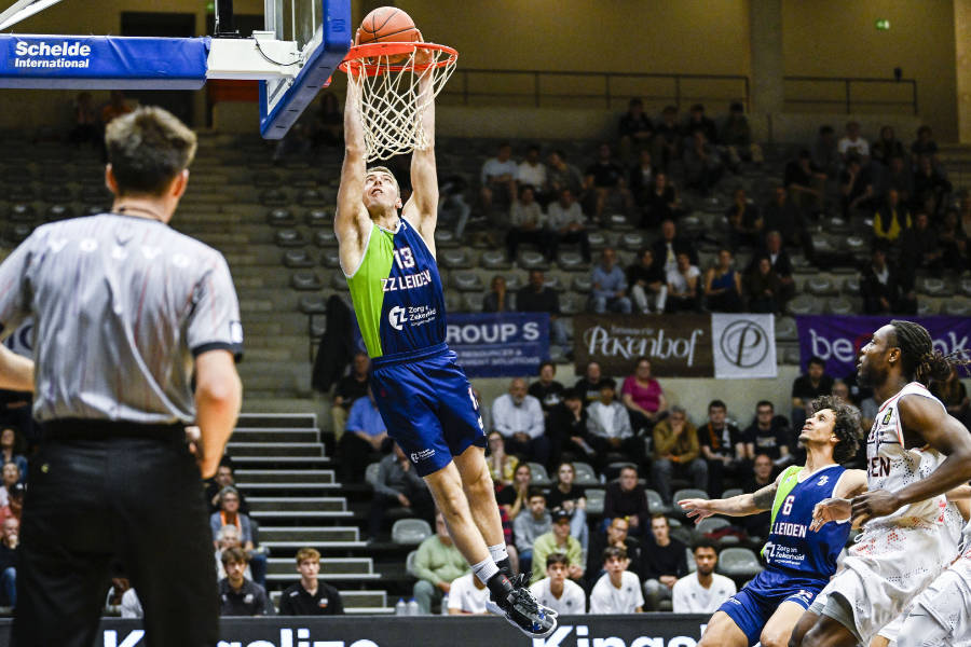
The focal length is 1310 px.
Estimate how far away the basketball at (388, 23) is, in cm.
740.6
